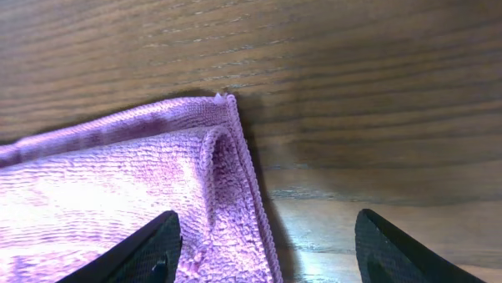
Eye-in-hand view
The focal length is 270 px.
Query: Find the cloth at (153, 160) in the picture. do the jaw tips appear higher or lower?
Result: lower
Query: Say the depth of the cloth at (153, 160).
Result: 13 cm
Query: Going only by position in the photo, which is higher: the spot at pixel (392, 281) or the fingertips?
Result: the fingertips
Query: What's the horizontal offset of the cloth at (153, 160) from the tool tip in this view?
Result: 5 cm to the left
